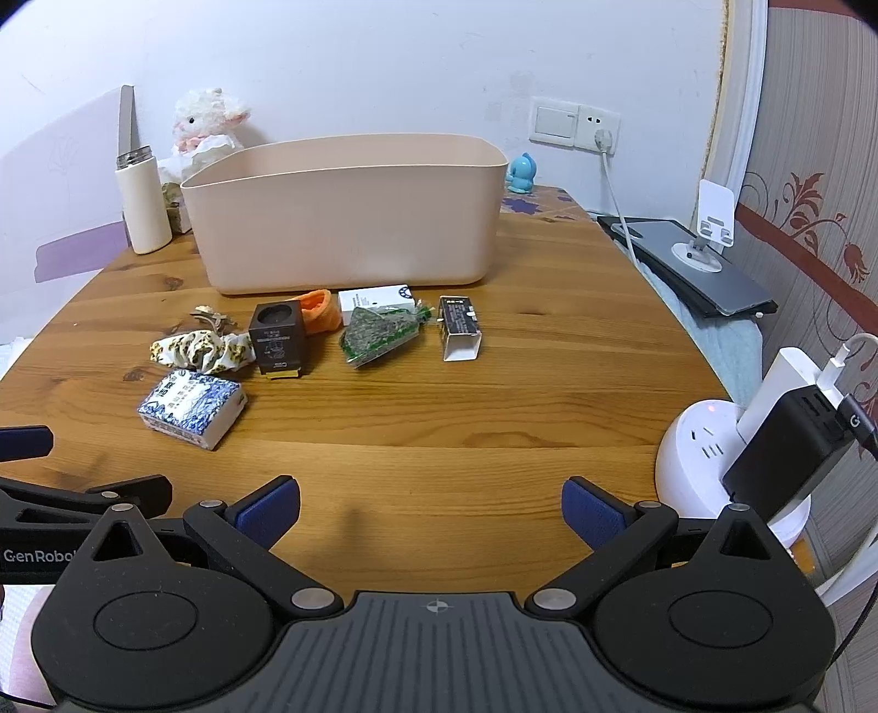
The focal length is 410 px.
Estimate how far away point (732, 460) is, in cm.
18.7
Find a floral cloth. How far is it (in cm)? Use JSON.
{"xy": [202, 351], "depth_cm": 24.0}
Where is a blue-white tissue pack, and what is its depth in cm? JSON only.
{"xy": [190, 406], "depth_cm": 21.5}
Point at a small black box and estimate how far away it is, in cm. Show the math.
Position in the image: (459, 328)
Endpoints: (443, 329), (478, 326)
Size in the image = √((478 − 443)² + (329 − 326)²) = 35 px
True size ≈ 2.5 cm
Distance from the camera = focal length × true size / size in the image = 410 × 2.5 / 35 = 29.3 cm
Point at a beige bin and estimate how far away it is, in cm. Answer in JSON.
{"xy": [345, 214], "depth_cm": 29.5}
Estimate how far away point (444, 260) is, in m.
0.34
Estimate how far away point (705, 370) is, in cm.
29.8
